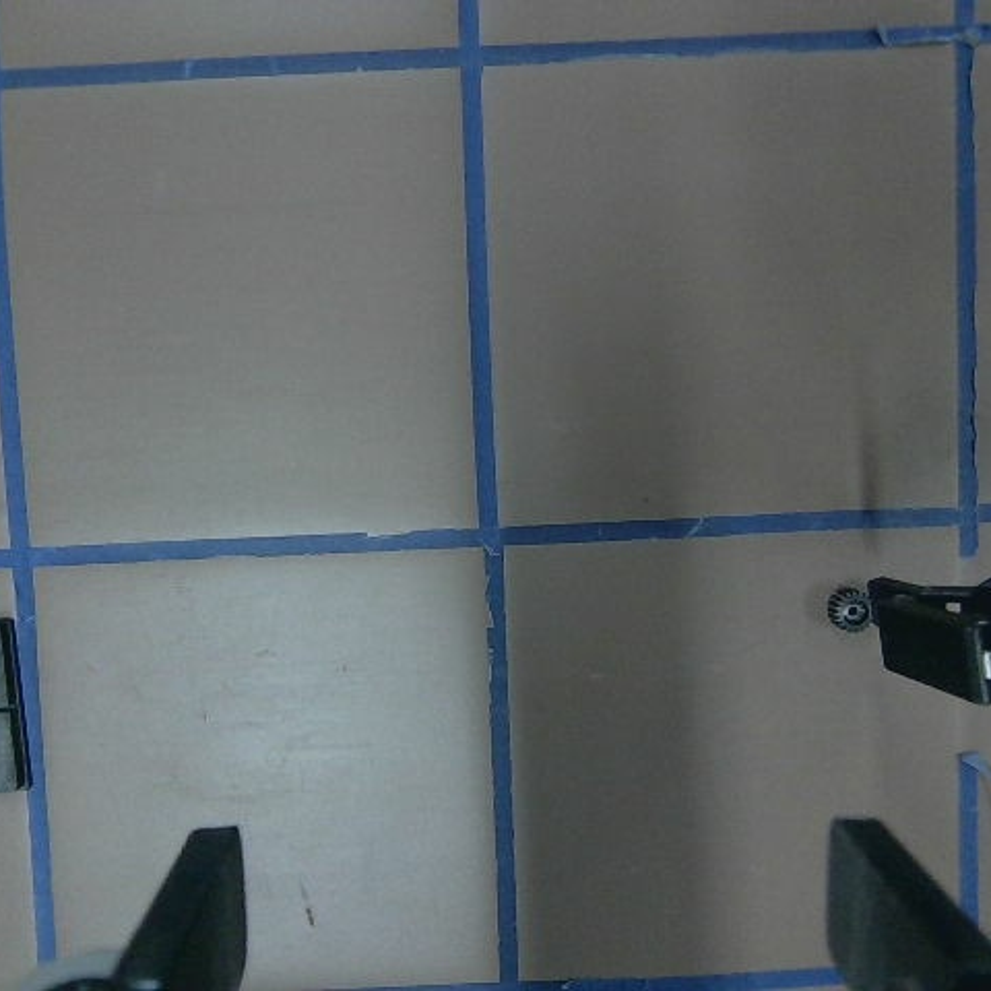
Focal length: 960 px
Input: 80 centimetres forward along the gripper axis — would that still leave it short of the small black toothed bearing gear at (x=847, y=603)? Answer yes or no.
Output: no
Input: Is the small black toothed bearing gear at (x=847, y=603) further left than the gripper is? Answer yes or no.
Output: no
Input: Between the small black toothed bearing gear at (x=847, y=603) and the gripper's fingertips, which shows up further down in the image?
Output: the gripper's fingertips
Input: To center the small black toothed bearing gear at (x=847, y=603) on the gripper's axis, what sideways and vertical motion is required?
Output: right 18.3 centimetres, then down 3.2 centimetres
